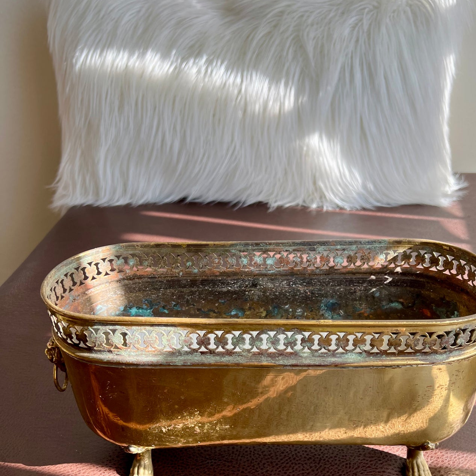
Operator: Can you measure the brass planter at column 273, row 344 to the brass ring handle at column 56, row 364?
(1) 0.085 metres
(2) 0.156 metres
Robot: 2
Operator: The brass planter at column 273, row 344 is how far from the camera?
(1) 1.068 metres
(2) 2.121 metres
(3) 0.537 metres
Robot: 3
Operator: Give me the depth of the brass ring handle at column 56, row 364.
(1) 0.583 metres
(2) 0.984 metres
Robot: 1
